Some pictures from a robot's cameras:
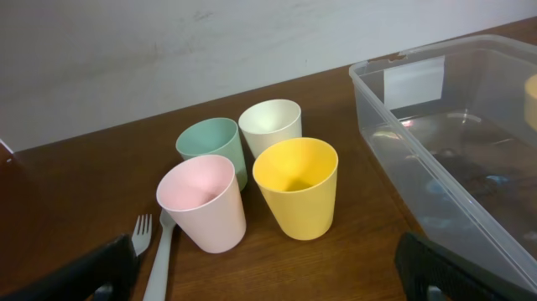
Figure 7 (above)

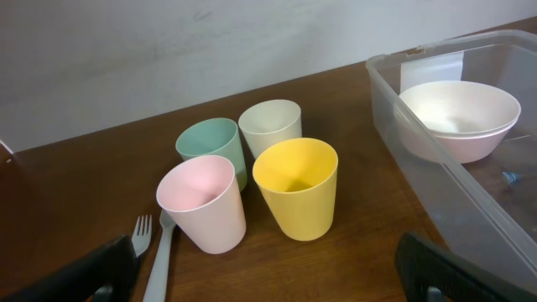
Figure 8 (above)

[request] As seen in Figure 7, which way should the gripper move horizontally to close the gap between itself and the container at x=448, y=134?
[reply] Right.
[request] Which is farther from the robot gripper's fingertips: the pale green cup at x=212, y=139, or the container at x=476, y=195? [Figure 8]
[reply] The pale green cup.
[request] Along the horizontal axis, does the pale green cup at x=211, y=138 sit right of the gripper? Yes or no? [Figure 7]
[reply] No.
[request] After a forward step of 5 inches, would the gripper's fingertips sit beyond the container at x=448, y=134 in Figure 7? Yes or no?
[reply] No.
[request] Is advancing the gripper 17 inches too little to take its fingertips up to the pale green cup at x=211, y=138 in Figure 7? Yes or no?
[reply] No.
